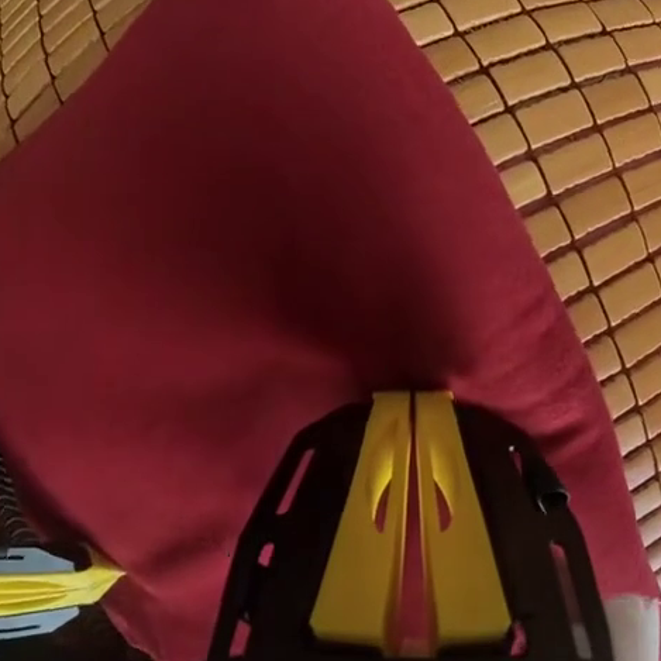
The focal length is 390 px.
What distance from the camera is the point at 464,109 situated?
14.6 centimetres

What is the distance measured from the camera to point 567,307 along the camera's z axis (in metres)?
0.15

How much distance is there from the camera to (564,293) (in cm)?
14.7

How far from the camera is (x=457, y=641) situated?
0.05m

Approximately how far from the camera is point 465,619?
5.0cm
